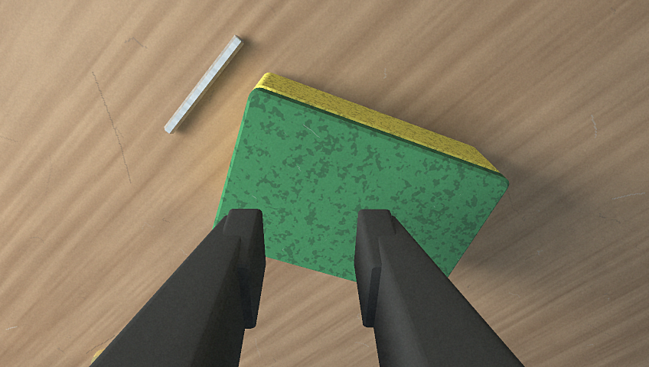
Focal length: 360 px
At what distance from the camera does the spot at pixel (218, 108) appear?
13.8 cm
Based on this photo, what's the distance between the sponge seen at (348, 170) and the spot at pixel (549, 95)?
8.5 cm
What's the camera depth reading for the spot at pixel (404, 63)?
13.1 cm
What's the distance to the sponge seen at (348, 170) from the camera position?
11.5 cm
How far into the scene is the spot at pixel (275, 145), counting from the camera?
11.1 cm
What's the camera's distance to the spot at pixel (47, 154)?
14.6 cm
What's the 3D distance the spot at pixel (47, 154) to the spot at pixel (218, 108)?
7.3 cm
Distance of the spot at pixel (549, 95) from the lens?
13.7 cm
